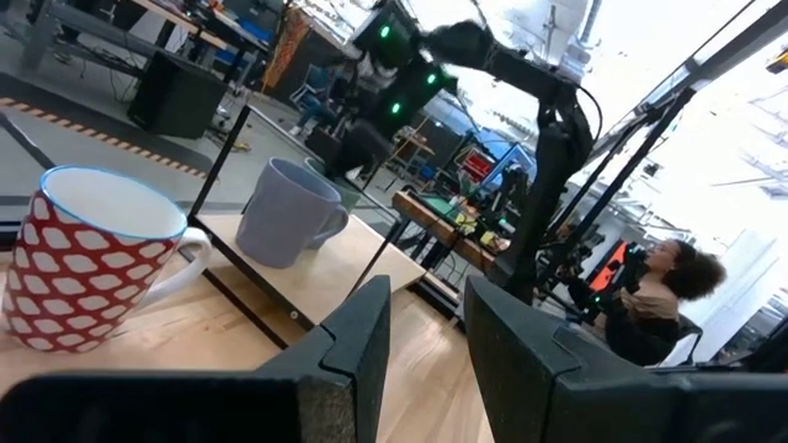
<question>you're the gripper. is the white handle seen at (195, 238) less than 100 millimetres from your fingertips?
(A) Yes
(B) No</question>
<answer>(B)</answer>
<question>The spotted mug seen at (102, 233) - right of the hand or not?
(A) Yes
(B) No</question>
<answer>(B)</answer>
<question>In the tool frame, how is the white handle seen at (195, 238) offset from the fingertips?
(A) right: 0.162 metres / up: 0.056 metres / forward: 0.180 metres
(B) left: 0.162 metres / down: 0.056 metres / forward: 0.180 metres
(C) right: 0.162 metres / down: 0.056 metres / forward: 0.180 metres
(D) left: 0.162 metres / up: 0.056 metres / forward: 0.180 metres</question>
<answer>(B)</answer>
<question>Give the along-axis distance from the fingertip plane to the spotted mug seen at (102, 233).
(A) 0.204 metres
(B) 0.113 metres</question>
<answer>(B)</answer>
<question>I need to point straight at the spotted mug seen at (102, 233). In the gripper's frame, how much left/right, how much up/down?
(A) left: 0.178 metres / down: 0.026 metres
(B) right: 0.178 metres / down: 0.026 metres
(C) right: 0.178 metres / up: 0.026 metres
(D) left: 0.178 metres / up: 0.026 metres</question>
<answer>(A)</answer>
